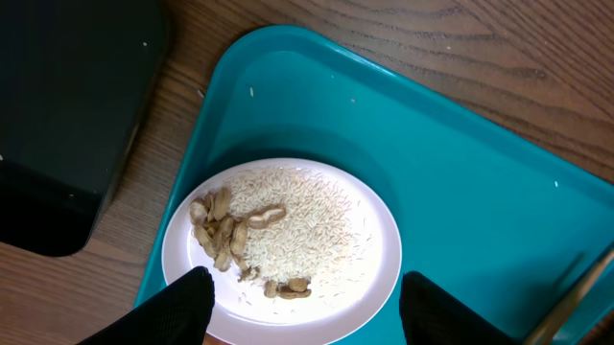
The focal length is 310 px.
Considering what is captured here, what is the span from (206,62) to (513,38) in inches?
8.21

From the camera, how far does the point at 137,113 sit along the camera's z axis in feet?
0.68

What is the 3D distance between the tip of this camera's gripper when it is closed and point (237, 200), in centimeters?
14.2

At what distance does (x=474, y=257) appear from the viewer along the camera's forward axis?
0.28 metres

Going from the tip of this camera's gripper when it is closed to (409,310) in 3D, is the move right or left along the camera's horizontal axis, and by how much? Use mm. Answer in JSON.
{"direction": "right", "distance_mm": 30}

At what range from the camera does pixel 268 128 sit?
0.22 m

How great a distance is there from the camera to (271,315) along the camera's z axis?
0.925ft

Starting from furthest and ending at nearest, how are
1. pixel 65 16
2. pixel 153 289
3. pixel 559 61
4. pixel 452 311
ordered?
pixel 153 289, pixel 559 61, pixel 65 16, pixel 452 311

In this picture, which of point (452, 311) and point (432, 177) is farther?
point (432, 177)

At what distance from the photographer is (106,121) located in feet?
0.69

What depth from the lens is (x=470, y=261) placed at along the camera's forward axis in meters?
0.28

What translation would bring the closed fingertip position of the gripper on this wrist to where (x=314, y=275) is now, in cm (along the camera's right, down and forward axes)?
(0.6, 5.1, 16.3)

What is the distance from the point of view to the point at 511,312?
30.8 cm

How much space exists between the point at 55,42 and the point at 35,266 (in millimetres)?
184

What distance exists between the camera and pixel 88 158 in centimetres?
22.0

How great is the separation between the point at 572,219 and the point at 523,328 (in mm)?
129

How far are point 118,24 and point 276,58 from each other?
0.323 ft

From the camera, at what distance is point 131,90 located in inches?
8.03

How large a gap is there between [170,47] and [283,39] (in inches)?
2.92

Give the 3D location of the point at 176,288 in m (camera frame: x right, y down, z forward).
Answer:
(-0.032, 0.028, 0.076)

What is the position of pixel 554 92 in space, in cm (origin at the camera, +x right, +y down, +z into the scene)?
(18.2, -6.0, 22.8)

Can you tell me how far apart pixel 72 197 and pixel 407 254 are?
0.888 feet

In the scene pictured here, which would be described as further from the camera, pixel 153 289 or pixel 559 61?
pixel 153 289

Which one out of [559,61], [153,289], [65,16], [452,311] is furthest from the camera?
[153,289]

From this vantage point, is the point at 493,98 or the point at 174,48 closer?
the point at 174,48

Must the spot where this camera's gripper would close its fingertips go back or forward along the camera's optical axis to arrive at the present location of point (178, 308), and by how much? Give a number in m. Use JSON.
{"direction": "back", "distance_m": 0.024}

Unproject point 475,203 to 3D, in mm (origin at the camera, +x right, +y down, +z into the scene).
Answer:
(138, 25, 255)
